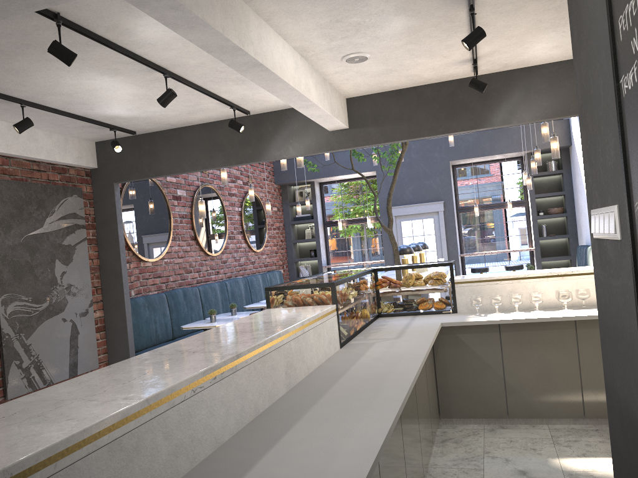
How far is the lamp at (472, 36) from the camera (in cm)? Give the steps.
Endpoints: (464, 47), (483, 29)
Real size ~ 16.8 cm
Apparent size = sqrt((483 - 464)**2 + (47 - 29)**2) = 26 px
Focal length ~ 550 px
Distance = focal length * real size / apparent size = 550 * 16.8 / 26 = 355.4 cm
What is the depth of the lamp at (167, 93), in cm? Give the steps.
Endpoints: (167, 77), (158, 103)
Real size ~ 20.8 cm
Apparent size = sqrt((167 - 158)**2 + (103 - 77)**2) = 28 px
Distance = focal length * real size / apparent size = 550 * 20.8 / 28 = 408.6 cm
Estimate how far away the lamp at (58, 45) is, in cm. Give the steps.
Endpoints: (56, 23), (75, 59)
Real size ~ 23.3 cm
Apparent size = sqrt((75 - 56)**2 + (59 - 23)**2) = 41 px
Distance = focal length * real size / apparent size = 550 * 23.3 / 41 = 312.6 cm
